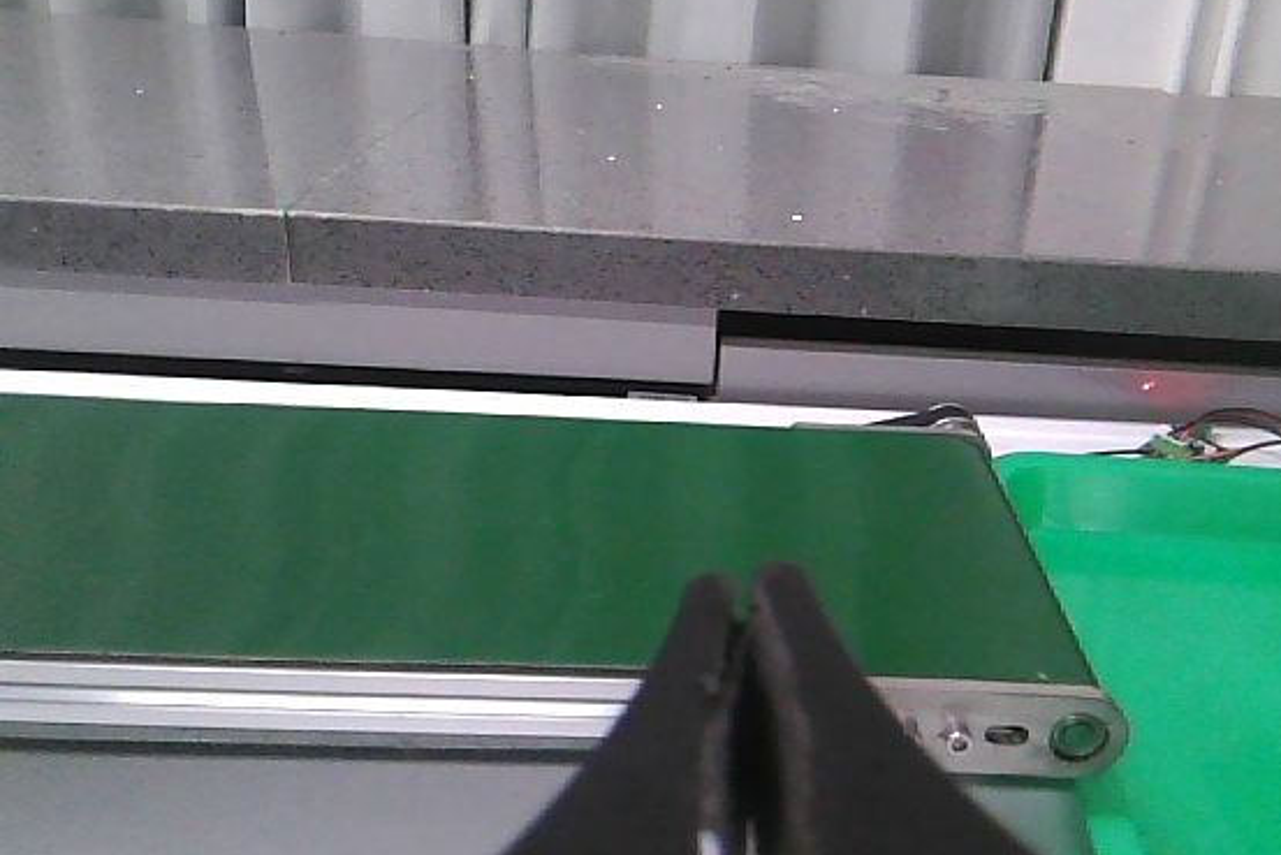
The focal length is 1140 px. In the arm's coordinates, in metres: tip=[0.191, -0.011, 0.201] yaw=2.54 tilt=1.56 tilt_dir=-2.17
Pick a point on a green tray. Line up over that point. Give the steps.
Green tray: pixel (1279, 624)
Going straight down, the gripper lands: below the image
Gap right in the image: about 0.226 m
Gap up in the image: about 0.302 m
Image right, in the arm's axes = (cos(yaw), sin(yaw)) = (cos(2.54), sin(2.54)) = (-0.824, 0.566)
Image up, in the arm's axes = (-sin(yaw), cos(yaw)) = (-0.566, -0.824)
Move = gap right * image right + gap up * image up = 0.226 * (-0.824, 0.566) + 0.302 * (-0.566, -0.824) = (-0.357, -0.121) m
Target = tip + move = (0.191, -0.011) + (-0.357, -0.121) = (-0.166, -0.132) m
Distance to move = sqrt((-0.357)^2 + (-0.121)^2) = 0.377 m
Lined up before moving (within 0.02 m)? 0.377 >= 0.02, so no
